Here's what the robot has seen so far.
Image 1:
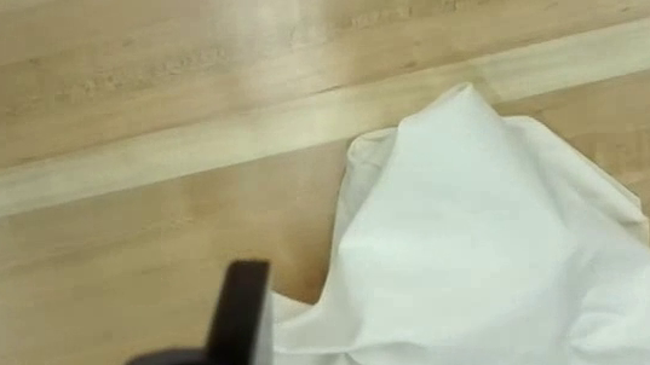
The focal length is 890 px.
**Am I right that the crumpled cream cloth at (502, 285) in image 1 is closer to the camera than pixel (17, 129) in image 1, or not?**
yep

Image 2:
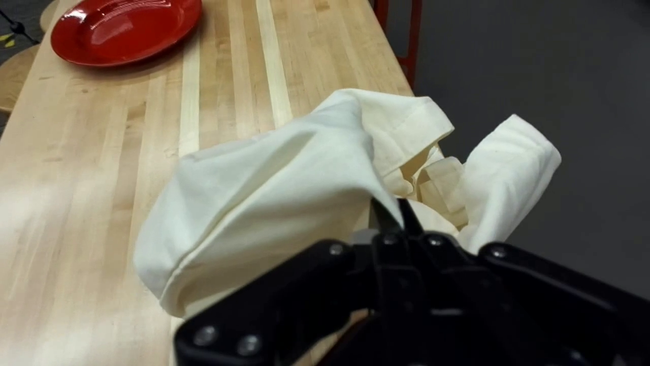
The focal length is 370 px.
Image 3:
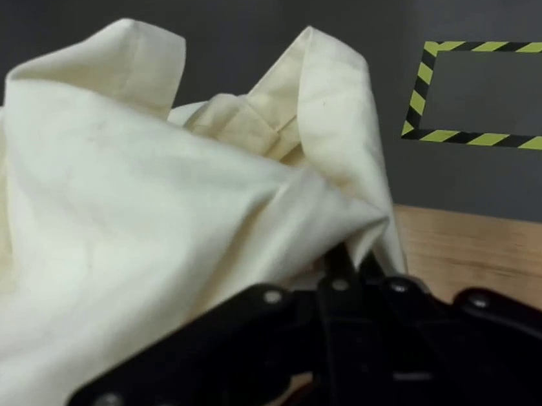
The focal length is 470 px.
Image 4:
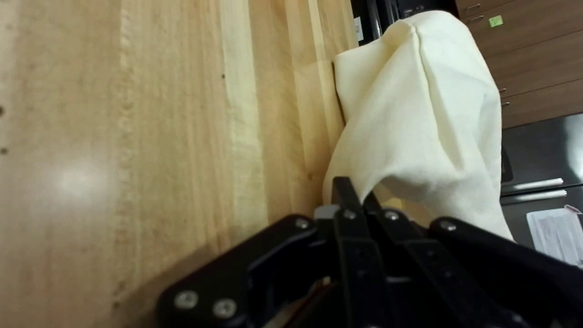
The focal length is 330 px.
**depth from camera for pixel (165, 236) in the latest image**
10.9 centimeters

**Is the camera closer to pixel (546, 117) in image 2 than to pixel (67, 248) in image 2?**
nope

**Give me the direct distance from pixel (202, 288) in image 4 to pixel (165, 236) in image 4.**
2.9 centimeters

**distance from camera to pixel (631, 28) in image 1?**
45.7 centimeters

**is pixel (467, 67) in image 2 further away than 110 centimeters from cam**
yep

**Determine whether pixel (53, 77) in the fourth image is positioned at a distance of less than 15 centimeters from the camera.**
yep

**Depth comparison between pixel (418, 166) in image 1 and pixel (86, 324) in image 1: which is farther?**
pixel (86, 324) in image 1

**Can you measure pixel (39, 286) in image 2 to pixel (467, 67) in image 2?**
193.7 centimeters

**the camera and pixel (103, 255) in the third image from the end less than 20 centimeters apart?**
nope

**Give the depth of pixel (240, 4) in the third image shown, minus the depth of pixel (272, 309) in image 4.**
203.8 centimeters

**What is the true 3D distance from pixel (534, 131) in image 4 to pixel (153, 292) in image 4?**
273.1 centimeters

